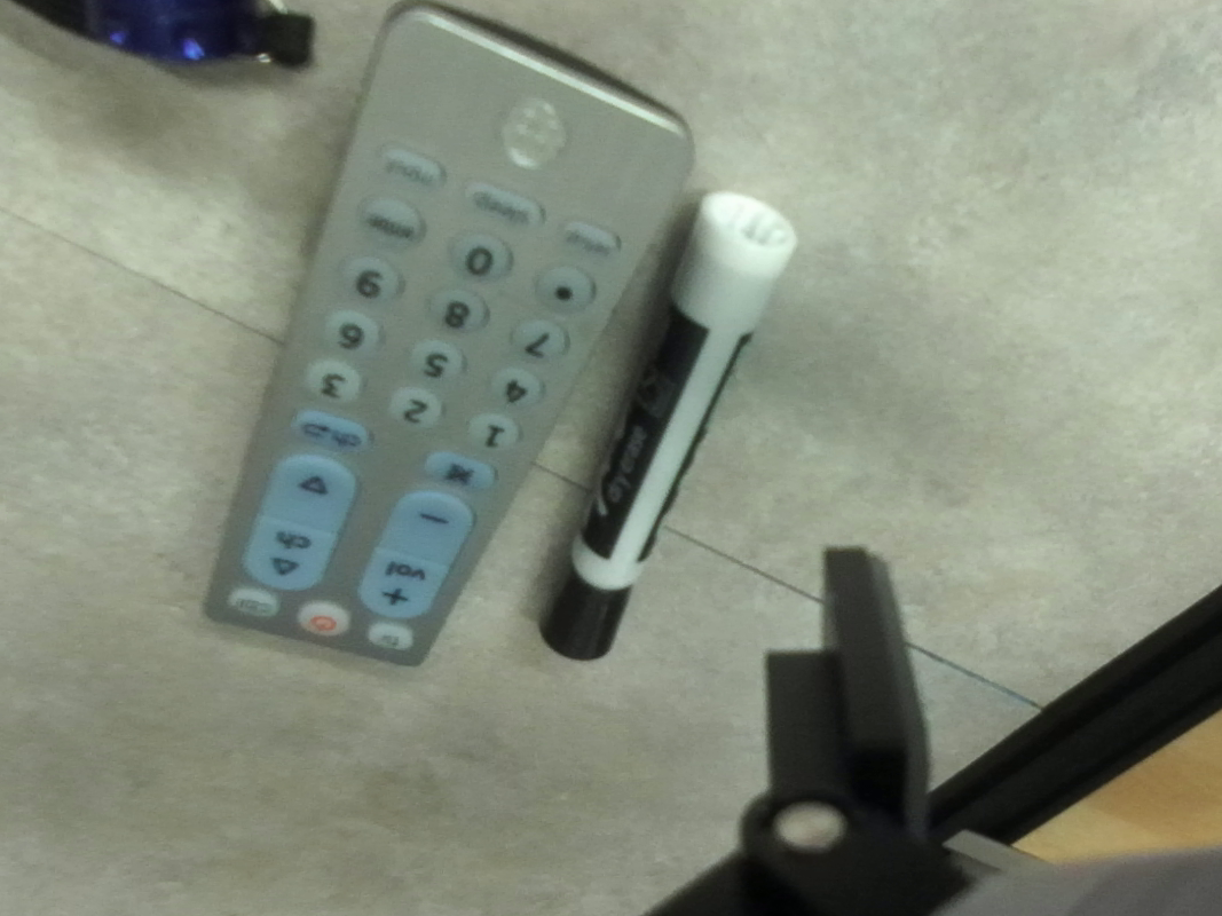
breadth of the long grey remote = 1.9 in
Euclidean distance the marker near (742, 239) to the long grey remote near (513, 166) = 1.7 in
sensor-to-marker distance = 8.5 in
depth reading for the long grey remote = 7.4 in
